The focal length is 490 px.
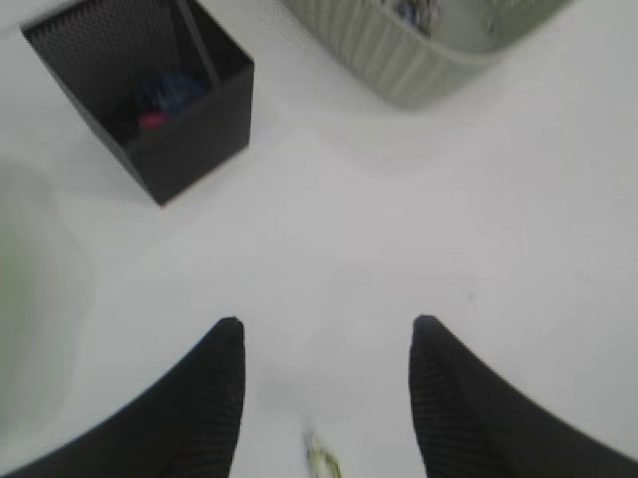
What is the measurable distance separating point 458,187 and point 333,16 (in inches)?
5.65

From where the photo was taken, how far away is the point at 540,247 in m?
0.346

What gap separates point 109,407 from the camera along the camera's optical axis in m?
0.275

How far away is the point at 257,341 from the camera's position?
0.297 meters

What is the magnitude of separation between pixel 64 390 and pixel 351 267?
0.589 ft

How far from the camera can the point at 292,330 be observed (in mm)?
303

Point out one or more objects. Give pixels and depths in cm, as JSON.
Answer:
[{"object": "holder", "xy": [151, 95], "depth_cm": 28.1}]

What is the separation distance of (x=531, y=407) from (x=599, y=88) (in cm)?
38.7

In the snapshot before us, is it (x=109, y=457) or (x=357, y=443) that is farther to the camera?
(x=357, y=443)

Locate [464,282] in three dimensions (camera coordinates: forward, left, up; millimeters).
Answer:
(329, -96, -39)

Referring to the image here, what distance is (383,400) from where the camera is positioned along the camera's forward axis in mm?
302

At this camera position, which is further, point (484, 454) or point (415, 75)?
point (415, 75)

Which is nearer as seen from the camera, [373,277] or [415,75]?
[415,75]

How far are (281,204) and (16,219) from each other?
0.513 feet

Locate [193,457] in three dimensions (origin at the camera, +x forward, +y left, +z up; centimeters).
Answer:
(7.8, 2.0, -3.7)

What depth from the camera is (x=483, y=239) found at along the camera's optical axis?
13.38 inches

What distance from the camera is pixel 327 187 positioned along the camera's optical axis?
33.0cm

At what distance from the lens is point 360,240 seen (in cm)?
32.4
